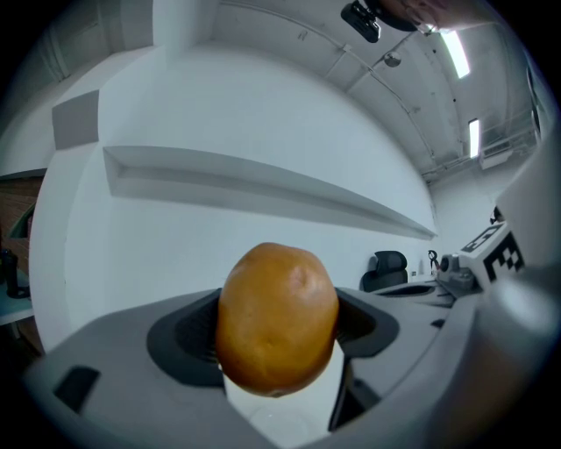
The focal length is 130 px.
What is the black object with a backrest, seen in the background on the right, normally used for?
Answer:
It is normally used for sitting on.
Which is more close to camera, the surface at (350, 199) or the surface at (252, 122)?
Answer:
surface at (252, 122)
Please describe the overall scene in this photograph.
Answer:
A wide-angle camera view shows a gripper holding a rounded, orange-brown item between its dark jaws. Behind it is a large white wall with a long recessed ledge, and bright strip lights hang from the ceiling. A black chair and a black-and-white patterned marker are visible on the right.
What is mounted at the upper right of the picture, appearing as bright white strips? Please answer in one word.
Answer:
Lights
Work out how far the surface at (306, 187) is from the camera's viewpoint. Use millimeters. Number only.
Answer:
641
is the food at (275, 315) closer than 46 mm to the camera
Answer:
no
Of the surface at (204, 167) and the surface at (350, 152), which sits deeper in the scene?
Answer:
surface at (350, 152)
